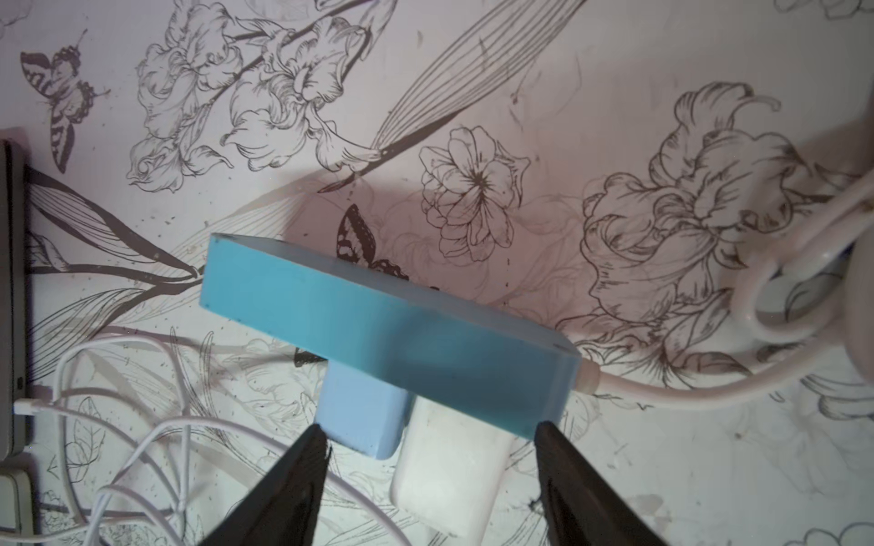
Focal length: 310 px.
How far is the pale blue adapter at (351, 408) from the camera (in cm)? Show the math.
True span ≈ 4.3 cm
Edges: (319, 395), (403, 430)
Span in pixels = √((403 − 319)² + (430 − 395)²) = 91 px
Depth = focal length × true span ÷ span in pixels = 310 × 4.3 ÷ 91 = 14.6 cm
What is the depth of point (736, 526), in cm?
13.2
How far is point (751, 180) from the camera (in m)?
0.132
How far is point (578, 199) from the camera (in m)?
0.147
